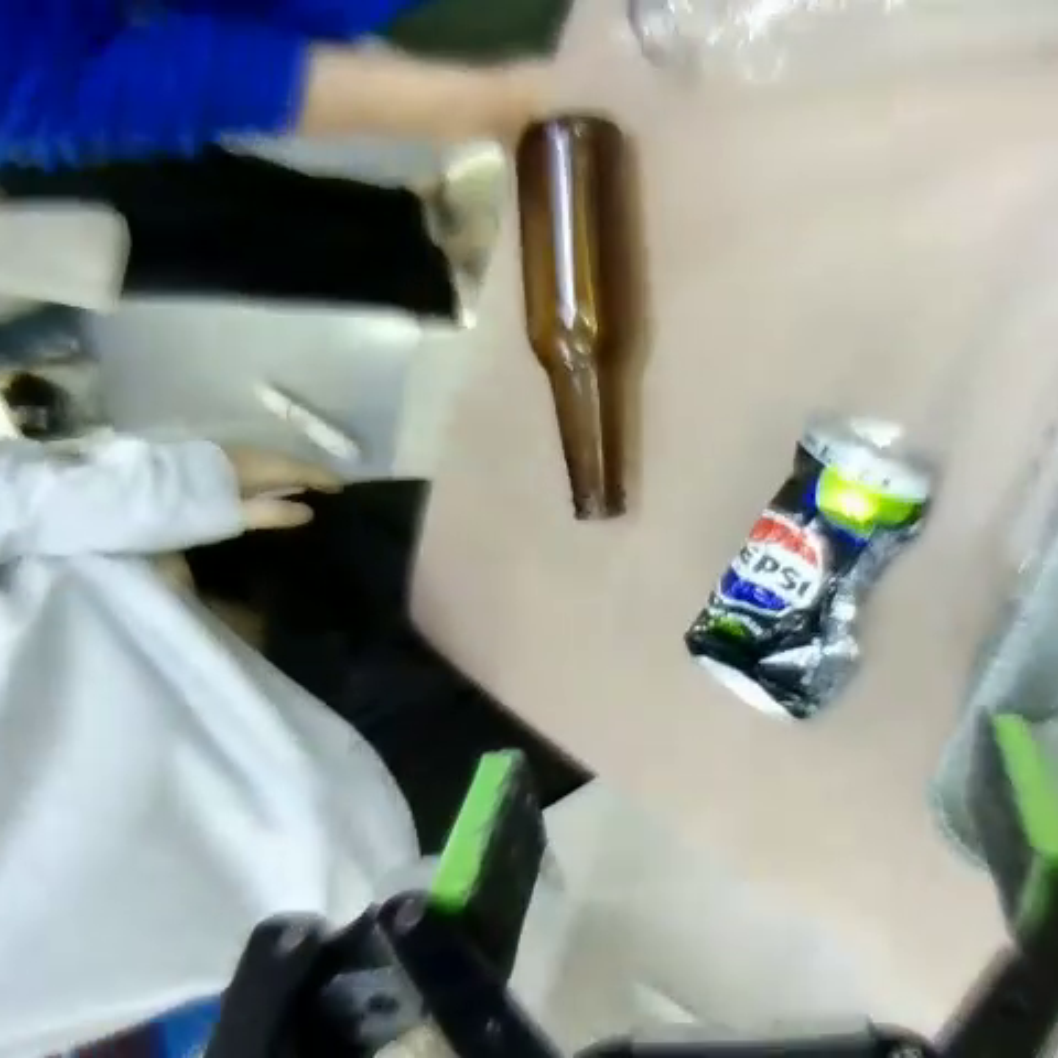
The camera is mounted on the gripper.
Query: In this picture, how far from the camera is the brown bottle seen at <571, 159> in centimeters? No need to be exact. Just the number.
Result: 34
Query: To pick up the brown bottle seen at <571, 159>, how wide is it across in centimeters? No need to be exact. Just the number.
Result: 5
